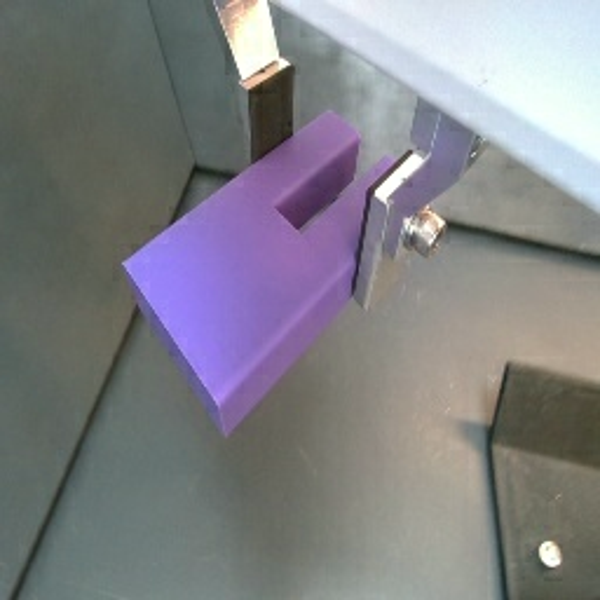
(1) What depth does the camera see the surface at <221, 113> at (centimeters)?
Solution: 32.6 cm from the camera.
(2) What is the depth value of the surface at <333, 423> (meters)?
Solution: About 0.238 m from the camera.
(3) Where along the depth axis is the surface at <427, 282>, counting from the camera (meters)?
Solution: 0.297 m.
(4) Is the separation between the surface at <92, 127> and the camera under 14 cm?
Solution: no
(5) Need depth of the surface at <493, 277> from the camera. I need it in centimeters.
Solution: 30.3 cm.
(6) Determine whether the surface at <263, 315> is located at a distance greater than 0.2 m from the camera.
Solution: no
